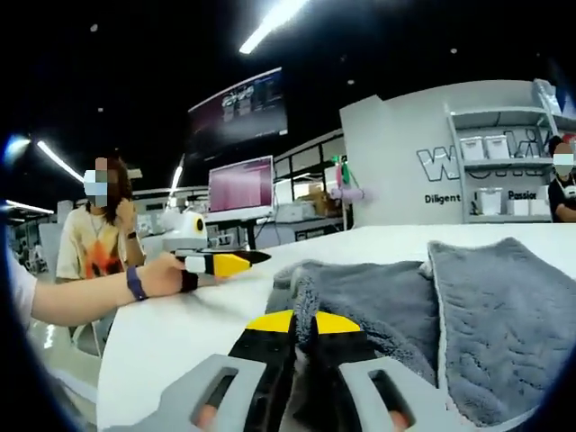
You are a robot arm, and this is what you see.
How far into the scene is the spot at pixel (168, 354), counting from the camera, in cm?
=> approx. 11.9 centimeters
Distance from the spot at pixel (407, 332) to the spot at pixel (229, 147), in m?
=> approx. 0.868 meters
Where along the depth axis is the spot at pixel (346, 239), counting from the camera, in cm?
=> approx. 71.8 centimeters
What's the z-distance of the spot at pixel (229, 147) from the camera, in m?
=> approx. 0.756 meters
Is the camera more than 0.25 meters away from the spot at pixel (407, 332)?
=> no
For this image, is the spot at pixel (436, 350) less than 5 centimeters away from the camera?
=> no
